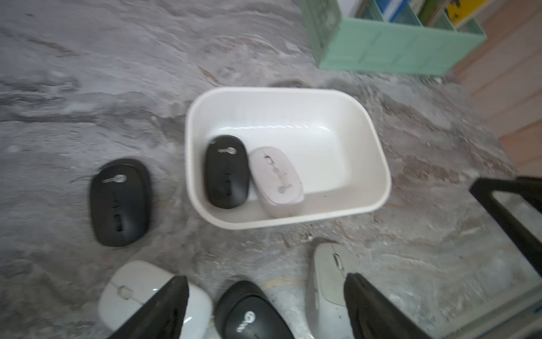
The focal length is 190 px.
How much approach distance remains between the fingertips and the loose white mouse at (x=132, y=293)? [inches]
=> 2.5 in
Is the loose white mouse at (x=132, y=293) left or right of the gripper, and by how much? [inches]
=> 5.6 in to the left
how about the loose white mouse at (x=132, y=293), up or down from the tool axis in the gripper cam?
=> Down
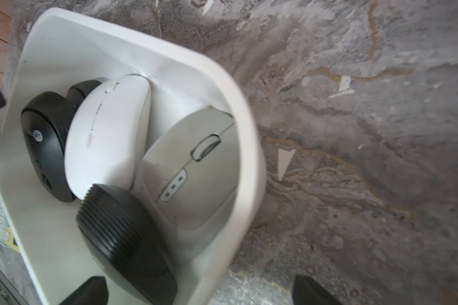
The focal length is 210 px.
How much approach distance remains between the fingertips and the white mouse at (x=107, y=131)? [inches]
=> 2.8 in
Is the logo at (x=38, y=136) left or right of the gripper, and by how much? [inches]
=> 5.1 in to the left
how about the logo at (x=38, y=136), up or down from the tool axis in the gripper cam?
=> Up
